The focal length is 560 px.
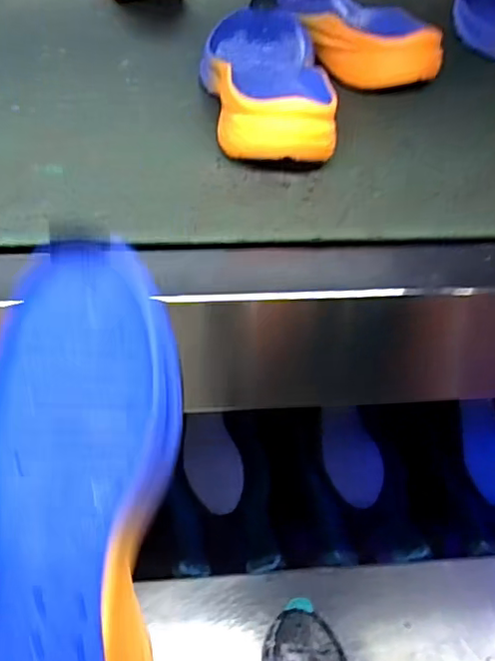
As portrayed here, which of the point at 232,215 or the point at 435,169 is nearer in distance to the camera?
the point at 232,215

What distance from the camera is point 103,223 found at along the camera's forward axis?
0.34 metres

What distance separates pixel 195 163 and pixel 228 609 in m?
0.46

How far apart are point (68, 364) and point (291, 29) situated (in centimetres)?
43.0

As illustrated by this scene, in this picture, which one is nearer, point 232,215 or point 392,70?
point 232,215

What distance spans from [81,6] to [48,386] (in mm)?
528

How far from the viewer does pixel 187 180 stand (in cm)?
39.1

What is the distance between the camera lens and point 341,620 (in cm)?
60.1

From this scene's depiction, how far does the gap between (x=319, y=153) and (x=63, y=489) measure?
10.94 inches

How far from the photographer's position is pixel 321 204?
38.9 centimetres

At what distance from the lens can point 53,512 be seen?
0.25m

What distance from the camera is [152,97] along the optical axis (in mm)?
478

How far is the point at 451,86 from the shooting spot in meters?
0.56

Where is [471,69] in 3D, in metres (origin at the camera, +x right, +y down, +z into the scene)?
(0.202, -0.235, 0.591)

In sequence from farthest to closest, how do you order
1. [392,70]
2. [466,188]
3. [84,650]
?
[392,70] > [466,188] > [84,650]

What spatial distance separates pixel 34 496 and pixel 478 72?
1.801 ft

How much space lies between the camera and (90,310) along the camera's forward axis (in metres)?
0.25

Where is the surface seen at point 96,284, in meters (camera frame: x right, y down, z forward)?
(-0.068, -0.020, 0.249)

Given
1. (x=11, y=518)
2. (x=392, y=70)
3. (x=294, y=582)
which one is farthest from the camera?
(x=294, y=582)

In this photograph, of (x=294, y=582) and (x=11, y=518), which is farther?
(x=294, y=582)

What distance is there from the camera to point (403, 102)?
528 millimetres

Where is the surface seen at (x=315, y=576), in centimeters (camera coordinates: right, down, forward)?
(7.9, 28.9, 63.3)

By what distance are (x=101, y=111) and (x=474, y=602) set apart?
2.086 feet
